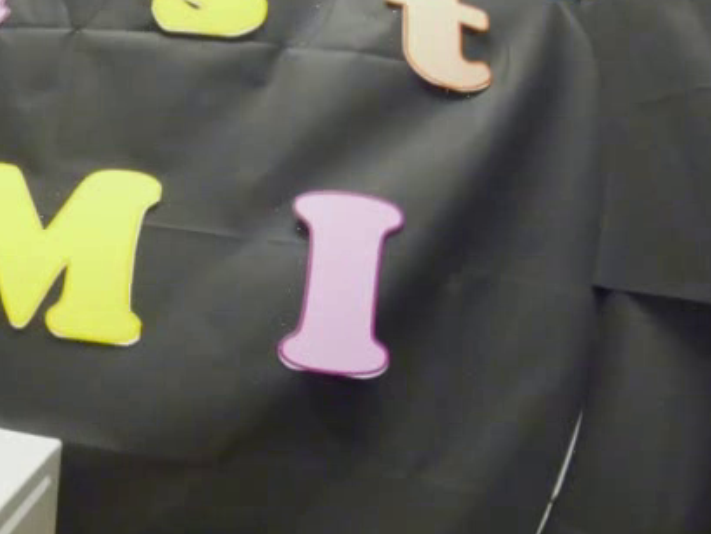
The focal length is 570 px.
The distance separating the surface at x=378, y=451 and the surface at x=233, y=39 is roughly 30.5 in.
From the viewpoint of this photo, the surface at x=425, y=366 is 33.4 in away.
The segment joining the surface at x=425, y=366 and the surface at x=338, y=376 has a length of 5.5 in.
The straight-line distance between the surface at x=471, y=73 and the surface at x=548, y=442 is 27.5 in.
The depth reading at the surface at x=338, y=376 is 32.2 in.
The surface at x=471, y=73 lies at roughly 35.9 in from the camera.
